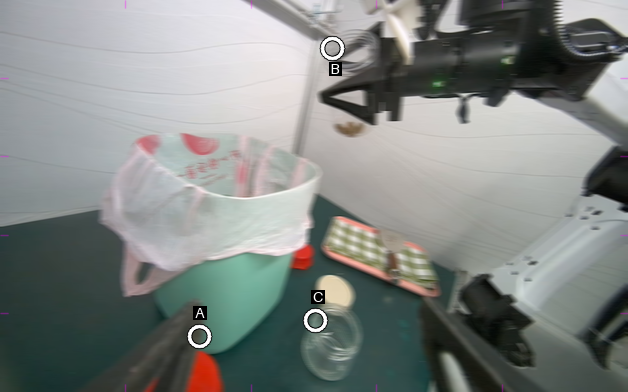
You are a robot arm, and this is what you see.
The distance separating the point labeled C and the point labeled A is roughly 0.293 meters.
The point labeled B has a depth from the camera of 0.259 meters.
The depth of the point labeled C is 0.349 meters.
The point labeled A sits 0.096 meters from the camera.
